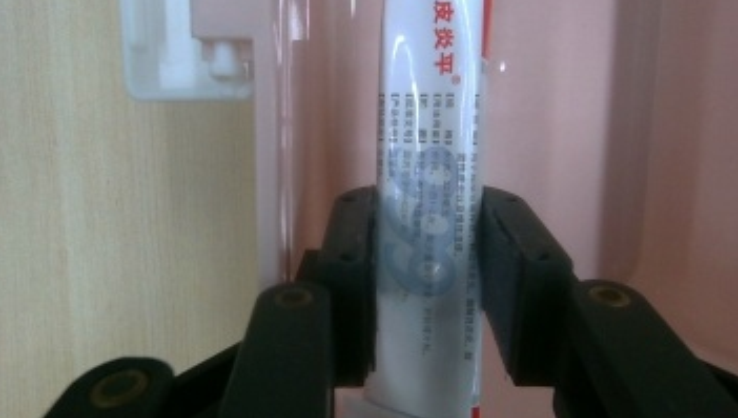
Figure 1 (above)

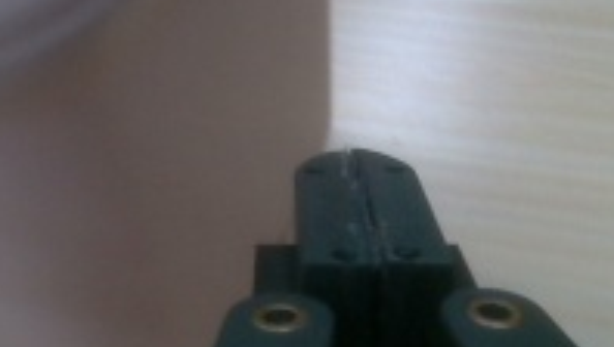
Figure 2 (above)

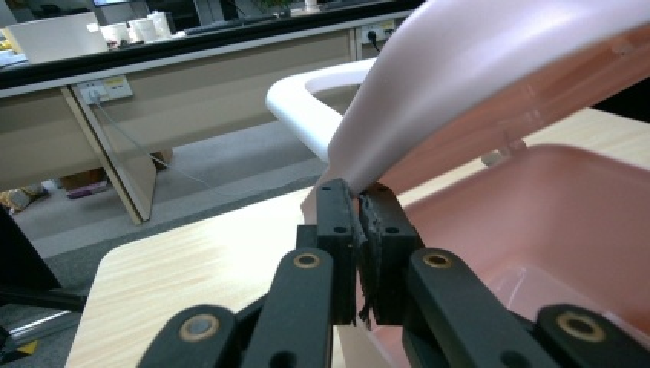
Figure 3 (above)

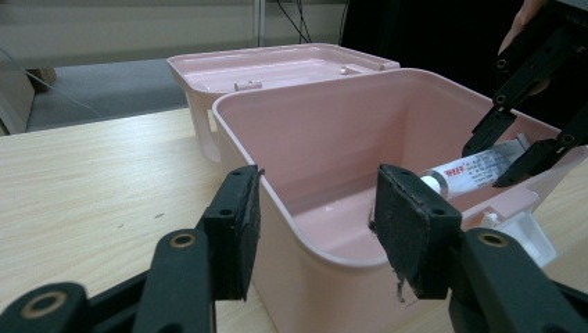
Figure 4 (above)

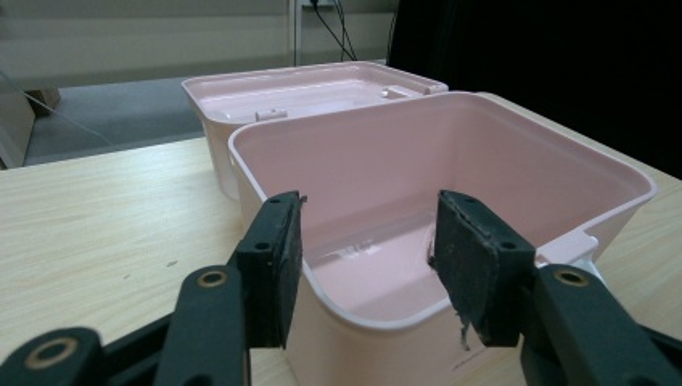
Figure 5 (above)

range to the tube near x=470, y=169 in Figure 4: 19 centimetres
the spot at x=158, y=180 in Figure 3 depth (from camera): 193 centimetres
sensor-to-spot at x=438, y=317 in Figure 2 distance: 7 centimetres
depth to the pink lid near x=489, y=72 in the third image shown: 7 centimetres
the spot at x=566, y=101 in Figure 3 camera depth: 21 centimetres
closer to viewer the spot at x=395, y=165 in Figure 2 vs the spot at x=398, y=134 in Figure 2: the spot at x=395, y=165 in Figure 2
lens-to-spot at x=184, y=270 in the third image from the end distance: 38 centimetres
